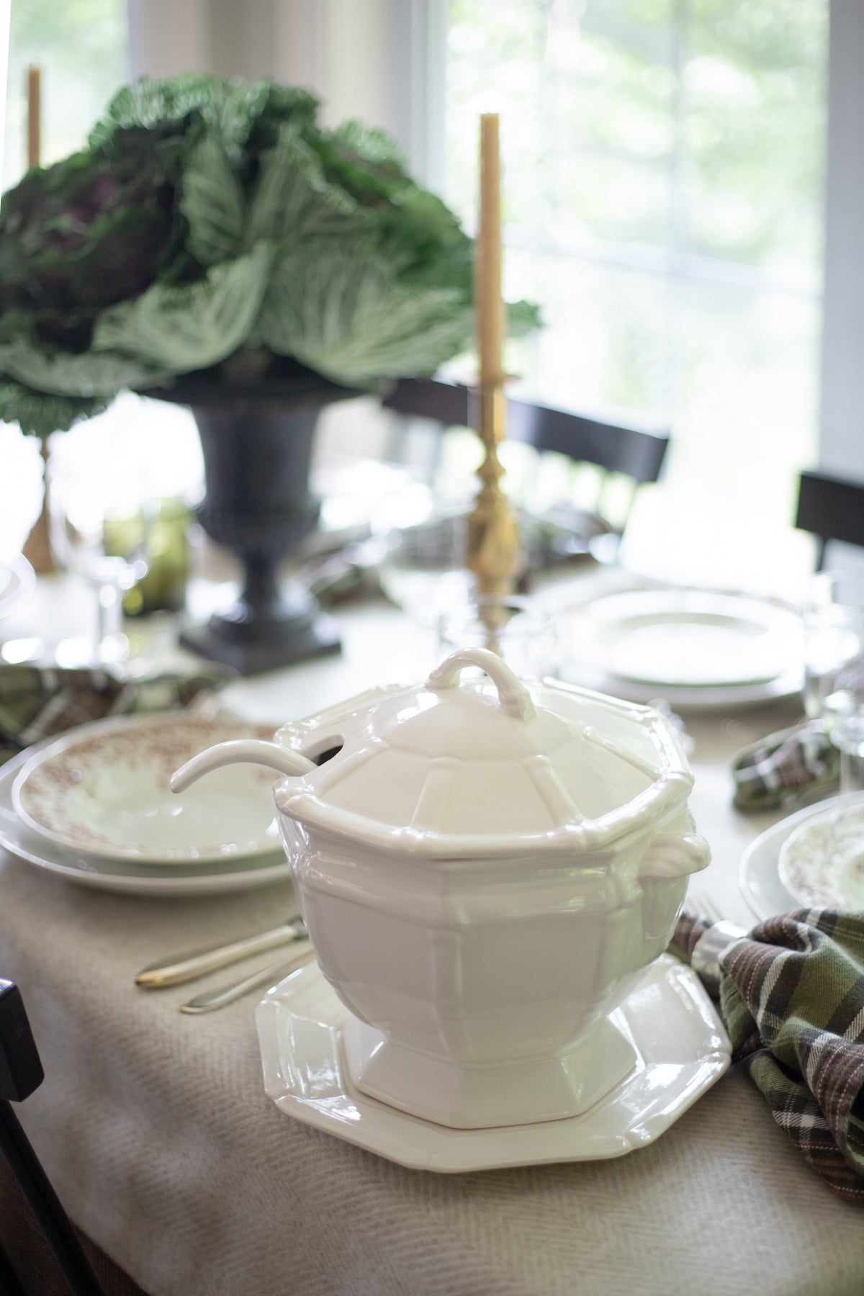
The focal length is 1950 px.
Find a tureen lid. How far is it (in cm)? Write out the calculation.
Location: (486, 765)
Endpoints: (280, 784), (684, 761)
Apparent span = √((684 - 280)² + (784 - 761)²) = 405 px
Actual span ≈ 22.7 cm
Depth = focal length × actual span / apparent span = 1950 × 22.7 / 405 = 109.3 cm
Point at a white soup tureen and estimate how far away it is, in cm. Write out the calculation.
Location: (483, 883)
Endpoints: (441, 665), (534, 1120)
Apparent span = √((534 - 441)² + (1120 - 665)²) = 464 px
Actual span ≈ 25.9 cm
Depth = focal length × actual span / apparent span = 1950 × 25.9 / 464 = 108.8 cm
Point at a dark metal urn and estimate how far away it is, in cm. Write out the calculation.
Location: (261, 518)
Endpoints: (258, 387), (266, 669)
Apparent span = √((266 - 258)² + (669 - 387)²) = 282 px
Actual span ≈ 26.7 cm
Depth = focal length × actual span / apparent span = 1950 × 26.7 / 282 = 184.6 cm
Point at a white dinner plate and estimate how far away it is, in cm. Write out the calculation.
Location: (428, 1145)
Endpoints: (264, 1082), (723, 1071)
Apparent span = √((723 - 264)² + (1082 - 1071)²) = 459 px
Actual span ≈ 27.2 cm
Depth = focal length × actual span / apparent span = 1950 × 27.2 / 459 = 115.6 cm
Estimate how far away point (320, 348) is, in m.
1.698
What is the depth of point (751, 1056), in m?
1.178
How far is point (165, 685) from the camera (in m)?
1.698
